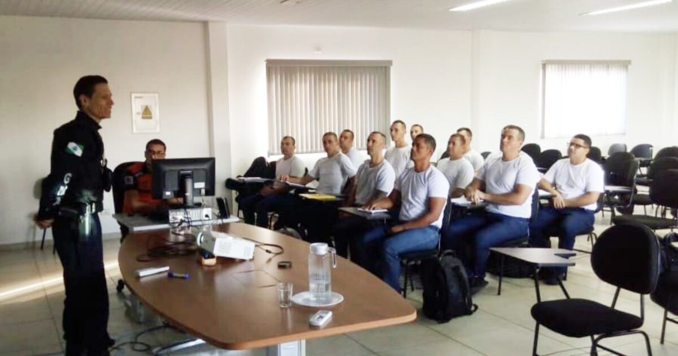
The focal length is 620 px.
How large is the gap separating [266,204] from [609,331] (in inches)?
193

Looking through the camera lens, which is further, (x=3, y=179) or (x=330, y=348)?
(x=3, y=179)

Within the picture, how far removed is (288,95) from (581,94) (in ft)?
17.7

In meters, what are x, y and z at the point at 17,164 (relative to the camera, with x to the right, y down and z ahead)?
(-3.92, -0.17, 7.58)

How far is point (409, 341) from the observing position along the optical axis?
13.5ft

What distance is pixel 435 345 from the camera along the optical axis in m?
4.03

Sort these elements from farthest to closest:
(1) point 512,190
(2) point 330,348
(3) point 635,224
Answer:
(1) point 512,190
(2) point 330,348
(3) point 635,224

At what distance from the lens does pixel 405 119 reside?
32.2 ft

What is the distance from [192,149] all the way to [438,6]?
3759 millimetres

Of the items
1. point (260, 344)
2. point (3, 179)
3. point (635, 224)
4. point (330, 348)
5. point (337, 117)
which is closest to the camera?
point (260, 344)

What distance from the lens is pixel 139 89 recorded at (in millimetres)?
8086

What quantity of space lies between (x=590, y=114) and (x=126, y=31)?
792 cm

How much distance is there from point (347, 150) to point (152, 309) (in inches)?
211

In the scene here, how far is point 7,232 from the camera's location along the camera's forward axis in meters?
7.61

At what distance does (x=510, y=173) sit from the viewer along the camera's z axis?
17.7 feet

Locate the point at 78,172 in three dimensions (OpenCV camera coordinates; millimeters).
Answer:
(-1397, -29, 3340)

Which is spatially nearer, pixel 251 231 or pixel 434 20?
pixel 251 231

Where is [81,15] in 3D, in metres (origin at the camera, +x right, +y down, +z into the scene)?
(-3.12, -1.96, 7.52)

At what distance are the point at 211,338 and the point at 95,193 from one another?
1.68m

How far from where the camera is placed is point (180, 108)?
8.37 m

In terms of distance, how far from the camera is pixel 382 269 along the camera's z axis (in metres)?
4.69

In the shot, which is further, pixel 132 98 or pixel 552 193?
pixel 132 98

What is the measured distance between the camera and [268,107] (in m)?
8.88
